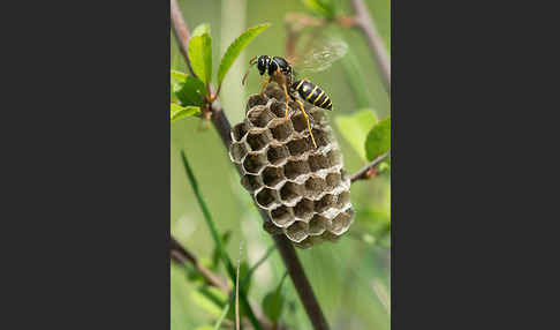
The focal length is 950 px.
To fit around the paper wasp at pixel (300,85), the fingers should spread 0.02 m.
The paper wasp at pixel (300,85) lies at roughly 0.19 m from the camera.
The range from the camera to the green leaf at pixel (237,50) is 0.19 m.
